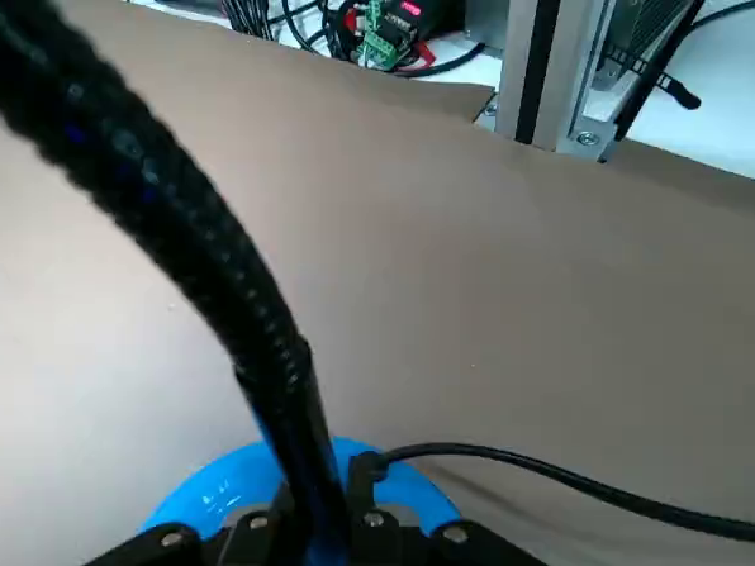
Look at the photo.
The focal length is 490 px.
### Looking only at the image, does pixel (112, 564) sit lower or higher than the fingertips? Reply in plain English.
In the image, pixel (112, 564) appears lower than the fingertips.

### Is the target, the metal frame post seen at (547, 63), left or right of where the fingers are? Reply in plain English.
To line up with the metal frame post seen at (547, 63), the gripper must shift right.

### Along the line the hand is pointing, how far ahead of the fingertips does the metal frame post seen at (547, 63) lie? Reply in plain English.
Moving straight along its axis, the tool tip reaches the level of the metal frame post seen at (547, 63) after 9.9 centimetres.

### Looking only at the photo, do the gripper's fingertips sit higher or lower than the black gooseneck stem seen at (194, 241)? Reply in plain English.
In the photo, the gripper's fingertips appear lower than the black gooseneck stem seen at (194, 241).

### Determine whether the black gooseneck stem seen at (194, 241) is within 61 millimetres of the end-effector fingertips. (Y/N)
N

